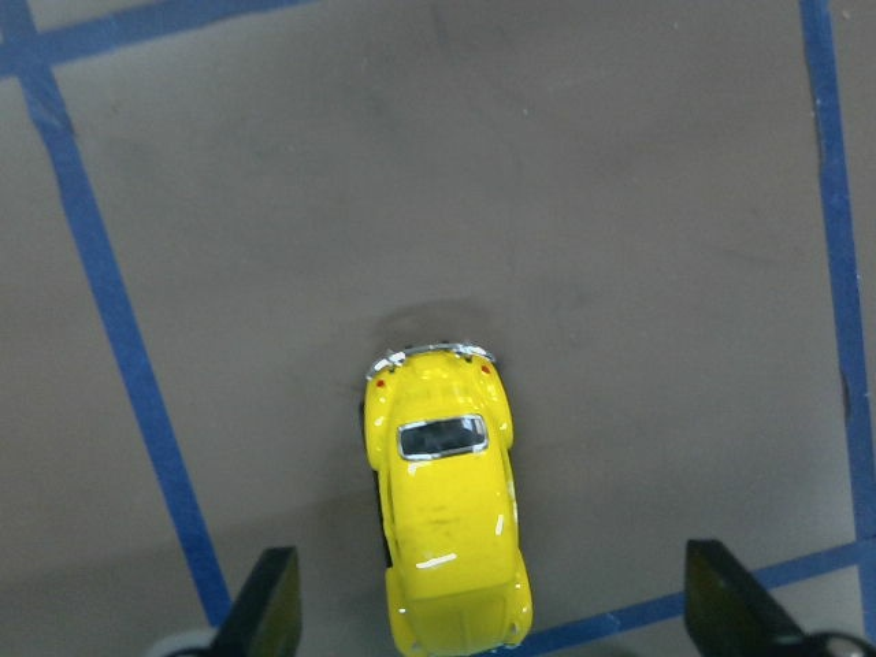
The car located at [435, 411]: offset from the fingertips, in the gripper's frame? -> Left by 0.5 inches; up by 1.3 inches; forward by 1.1 inches.
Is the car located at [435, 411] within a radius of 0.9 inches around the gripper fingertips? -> No.
